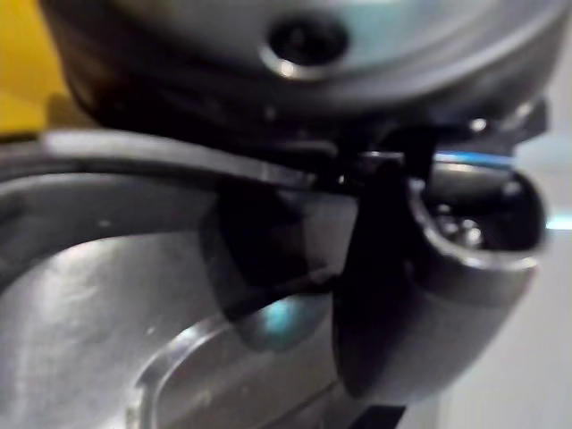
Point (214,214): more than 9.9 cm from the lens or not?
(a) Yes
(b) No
b
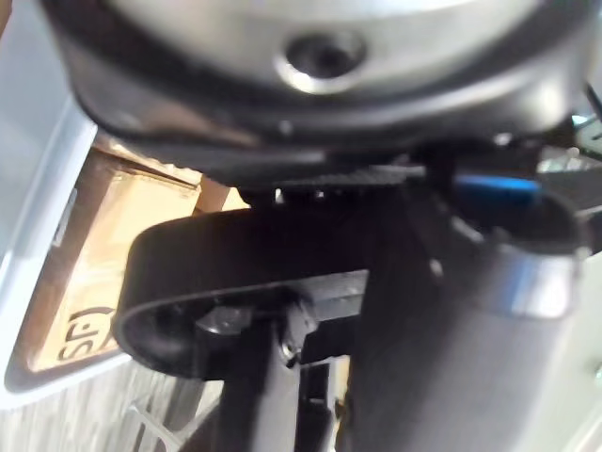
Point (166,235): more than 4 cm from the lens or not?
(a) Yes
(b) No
a
